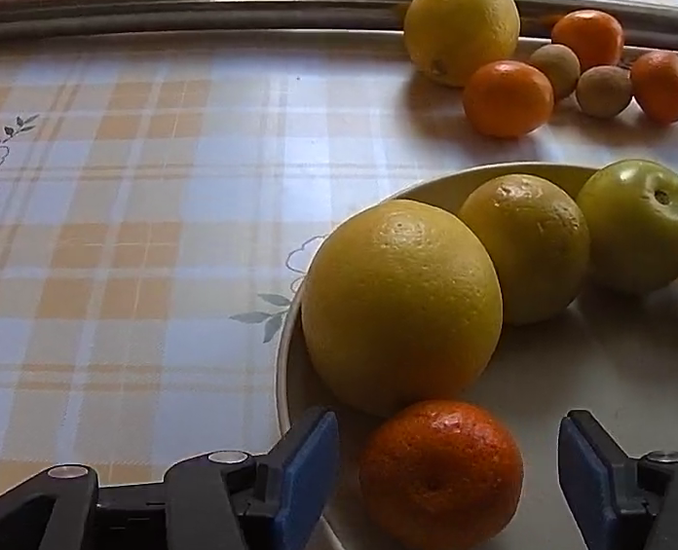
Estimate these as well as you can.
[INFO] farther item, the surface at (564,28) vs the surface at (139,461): The surface at (564,28).
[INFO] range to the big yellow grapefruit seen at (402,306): 17.6 cm.
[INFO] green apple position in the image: (641,228)
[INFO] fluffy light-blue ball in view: No.
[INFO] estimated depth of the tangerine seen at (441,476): 16.0 cm.
